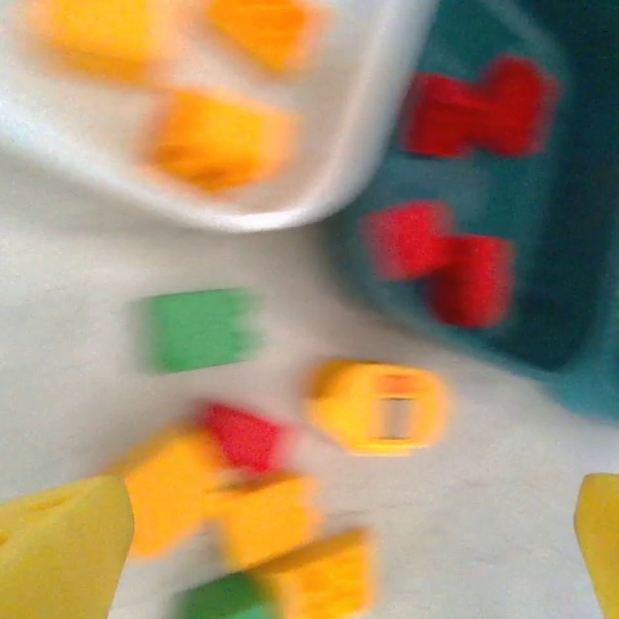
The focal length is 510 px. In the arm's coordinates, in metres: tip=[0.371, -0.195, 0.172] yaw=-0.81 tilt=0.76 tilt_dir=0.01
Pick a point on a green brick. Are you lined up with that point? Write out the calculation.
Green brick: pixel (199, 329)
Going straight down, the gripper lands at: (165, 416)
Error right in the image ≈ 0.009 m
Error up in the image ≈ 0.036 m
Image right, in the arm's axes = (cos(yaw), sin(yaw)) = (cos(-0.81), sin(-0.81)) = (0.689, -0.724)
Image up, in the arm's axes = (-sin(yaw), cos(yaw)) = (0.724, 0.689)
Move = error right × image right + error up × image up = 0.009 × (0.689, -0.724) + 0.036 × (0.724, 0.689) = (0.032, 0.018) m
Goal = tip + move = (0.371, -0.195) + (0.032, 0.018) = (0.403, -0.177) m
Length of the move = √(0.032² + 0.018²) = 0.037 m
Lined up (within 0.02 m)? 0.037 ≥ 0.02, so no
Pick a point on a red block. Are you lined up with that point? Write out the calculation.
Red block: pixel (405, 232)
Going straight down, the gripper lands at: (165, 416)
Error right in the image ≈ 0.096 m
Error up in the image ≈ 0.081 m
Image right, in the arm's axes = (cos(yaw), sin(yaw)) = (cos(-0.81), sin(-0.81)) = (0.689, -0.724)
Image up, in the arm's axes = (-sin(yaw), cos(yaw)) = (0.724, 0.689)
Move = error right × image right + error up × image up = 0.096 × (0.689, -0.724) + 0.081 × (0.724, 0.689) = (0.125, -0.014) m
Goal = tip + move = (0.371, -0.195) + (0.125, -0.014) = (0.496, -0.209) m
Length of the move = √(0.125² + (-0.014)²) = 0.126 m
Lined up (within 0.02 m)? 0.126 ≥ 0.02, so no
